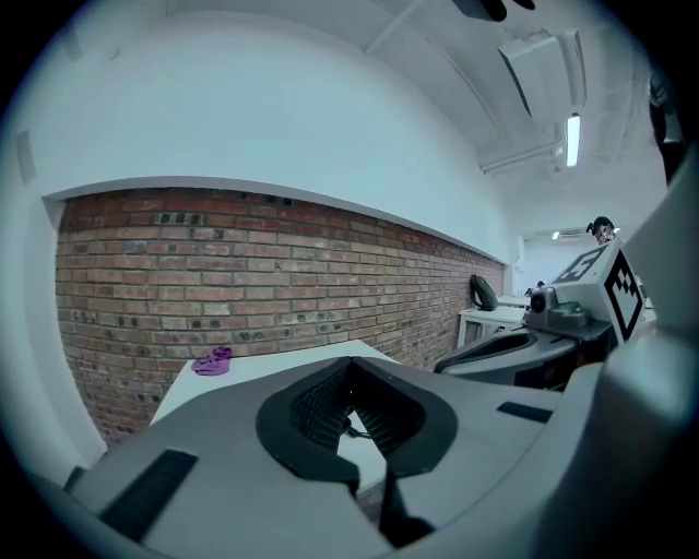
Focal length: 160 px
<question>Is the table @ x=251, y=371 less than 100 centimetres out from the lens?
A: Yes B: No</question>
<answer>A</answer>
<question>Depth of the brick wall @ x=273, y=273 from the viewer?
A: 38 centimetres B: 66 centimetres</question>
<answer>B</answer>
<question>How far from the camera would you say the surface at x=369, y=206 is?
A: 152 centimetres B: 217 centimetres C: 74 centimetres D: 106 centimetres</question>
<answer>C</answer>
<question>Work out how far the table @ x=251, y=371 is from the surface at x=221, y=180.
A: 70 centimetres B: 42 centimetres C: 114 centimetres D: 187 centimetres</question>
<answer>A</answer>
<question>Which is farther away in this picture, the surface at x=315, y=293 or the surface at x=489, y=244?
A: the surface at x=489, y=244 B: the surface at x=315, y=293</question>
<answer>A</answer>
<question>Of the surface at x=220, y=324 and the surface at x=221, y=180, which is a longer way from the camera?
A: the surface at x=221, y=180 B: the surface at x=220, y=324</question>
<answer>B</answer>
